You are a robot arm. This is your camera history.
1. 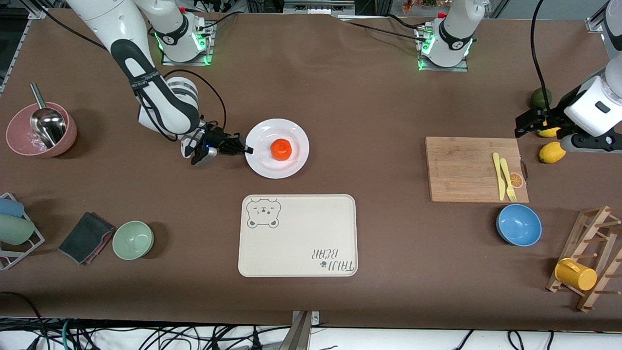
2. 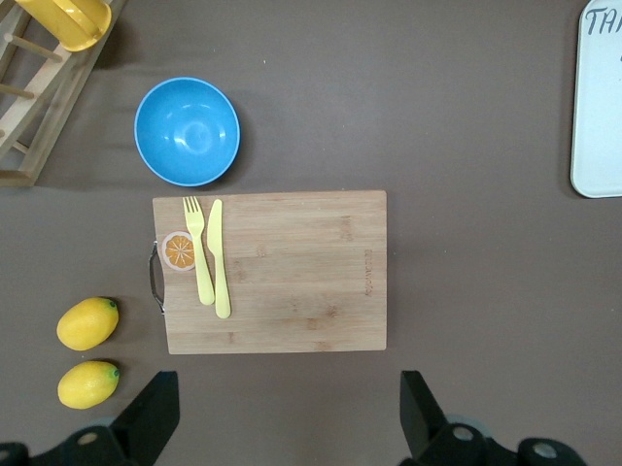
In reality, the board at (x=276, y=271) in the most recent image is thirteen inches wide.
